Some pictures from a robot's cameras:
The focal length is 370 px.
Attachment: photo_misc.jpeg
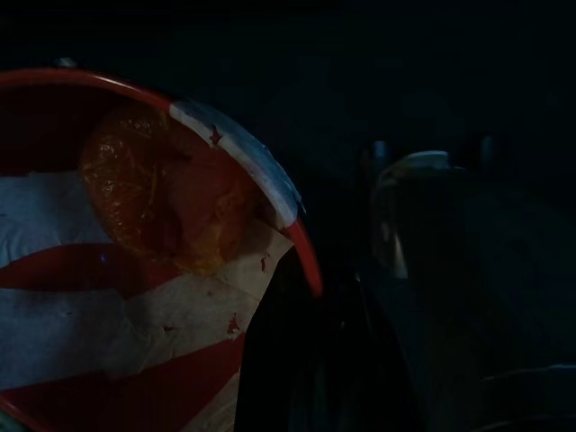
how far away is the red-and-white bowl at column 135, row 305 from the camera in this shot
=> ~15.3 cm.
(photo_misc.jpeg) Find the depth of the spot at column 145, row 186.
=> ~12.7 cm.
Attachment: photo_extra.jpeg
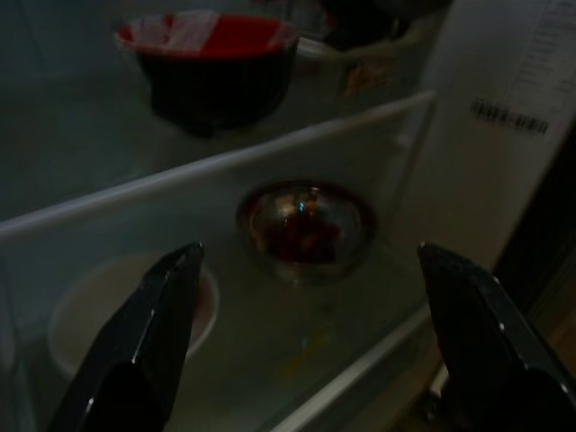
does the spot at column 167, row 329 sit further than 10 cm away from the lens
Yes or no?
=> No.
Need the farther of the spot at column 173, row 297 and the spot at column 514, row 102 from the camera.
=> The spot at column 514, row 102.
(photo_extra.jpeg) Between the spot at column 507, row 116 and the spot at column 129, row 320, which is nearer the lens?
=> The spot at column 129, row 320.
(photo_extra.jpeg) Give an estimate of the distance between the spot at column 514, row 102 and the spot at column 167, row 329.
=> ~36.4 cm.
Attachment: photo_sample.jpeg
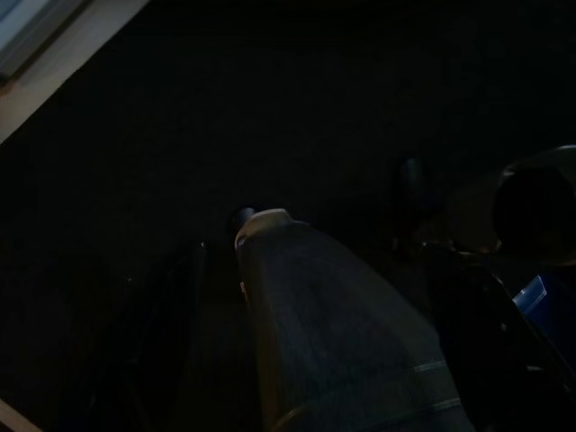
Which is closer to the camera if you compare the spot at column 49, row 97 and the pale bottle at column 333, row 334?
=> The pale bottle at column 333, row 334.
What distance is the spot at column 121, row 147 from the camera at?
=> ~60.8 cm.
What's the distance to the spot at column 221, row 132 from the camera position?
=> ~62.2 cm.
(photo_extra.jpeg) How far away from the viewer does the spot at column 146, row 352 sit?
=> ~6.7 cm.
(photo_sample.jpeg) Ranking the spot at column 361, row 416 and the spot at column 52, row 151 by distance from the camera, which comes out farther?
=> The spot at column 52, row 151.
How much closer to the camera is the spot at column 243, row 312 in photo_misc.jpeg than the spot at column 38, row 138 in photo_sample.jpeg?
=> 45.0 cm.
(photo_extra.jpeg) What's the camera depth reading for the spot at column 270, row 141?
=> ~24.8 cm.
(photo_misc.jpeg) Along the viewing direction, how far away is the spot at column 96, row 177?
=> ~12.4 cm.
